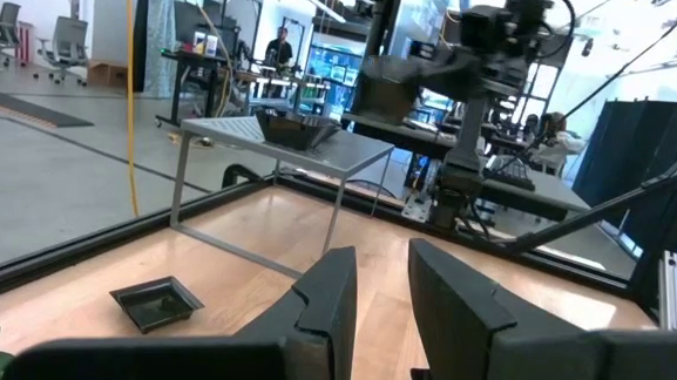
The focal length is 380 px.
the point at 177,282 vs the point at 139,21 farther: The point at 139,21.
more remote of the point at 18,1 and the point at 144,143: The point at 18,1.
the point at 17,181 depth from viewpoint: 2.4 meters.
depth to the point at 318,9: 4.4 meters.
the point at 207,70 camera distance: 4.3 meters.
direct distance the point at 17,181–the point at 207,70: 2.4 meters.
